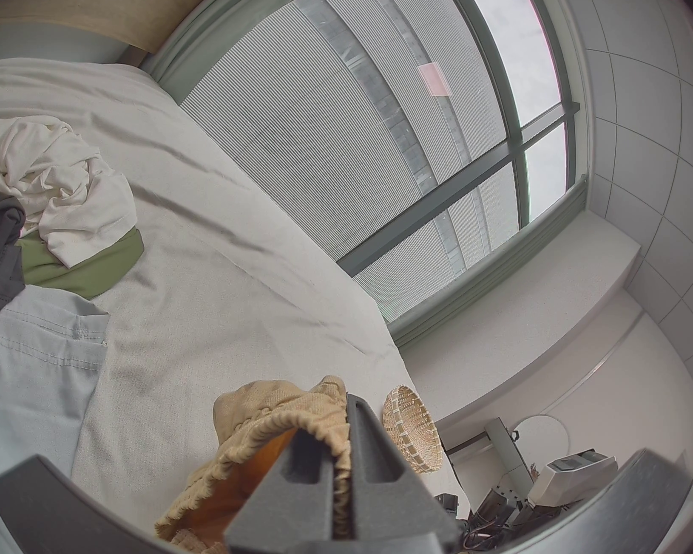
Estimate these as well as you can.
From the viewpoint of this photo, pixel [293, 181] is 114.1 cm away.
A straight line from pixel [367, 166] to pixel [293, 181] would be 43.9 cm long.
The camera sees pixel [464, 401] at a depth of 157.2 cm.
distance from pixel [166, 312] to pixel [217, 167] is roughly 63.6 cm
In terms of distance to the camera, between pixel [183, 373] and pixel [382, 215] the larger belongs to pixel [382, 215].
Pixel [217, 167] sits 65.3 cm from the camera.
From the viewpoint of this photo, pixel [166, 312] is 23.8 cm away.
